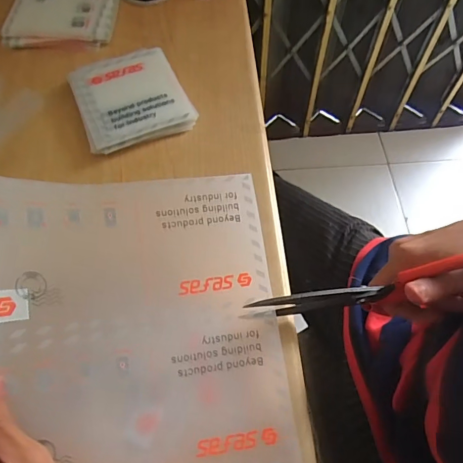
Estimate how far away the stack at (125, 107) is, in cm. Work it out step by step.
Edges: (81, 119), (183, 89)
Actual span ≈ 10.9 cm
Span in pixels = √((183 - 81)² + (119 - 89)²) = 106 px
Focal length ≈ 390 px
Depth = focal length · actual span / span in pixels = 390 · 10.9 / 106 = 40.1 cm
